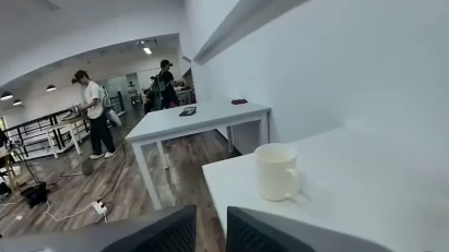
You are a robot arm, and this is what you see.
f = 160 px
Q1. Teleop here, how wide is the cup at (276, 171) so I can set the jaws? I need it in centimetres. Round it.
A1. 8 cm

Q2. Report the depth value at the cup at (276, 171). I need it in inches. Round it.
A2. 11 in

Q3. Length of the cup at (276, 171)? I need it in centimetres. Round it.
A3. 12 cm

